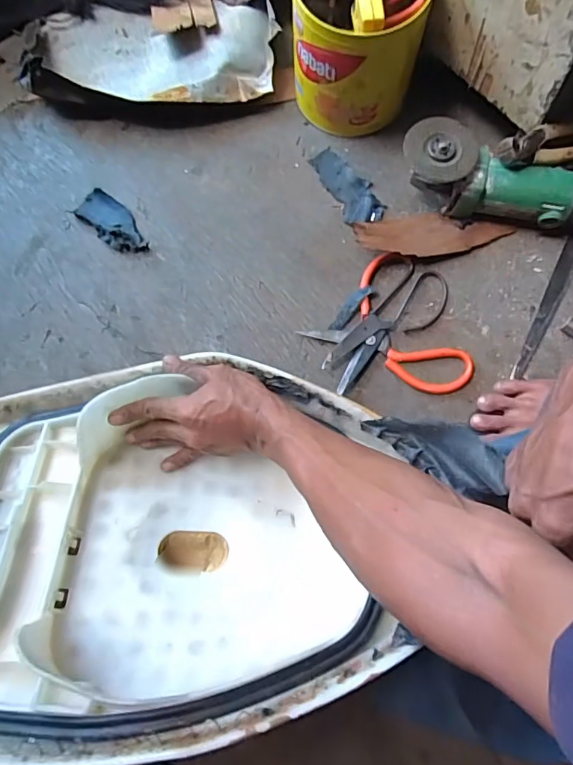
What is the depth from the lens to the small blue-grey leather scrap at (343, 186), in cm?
63.8
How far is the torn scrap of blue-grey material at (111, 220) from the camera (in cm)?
63.3
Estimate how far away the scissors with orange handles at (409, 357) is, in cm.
58.2
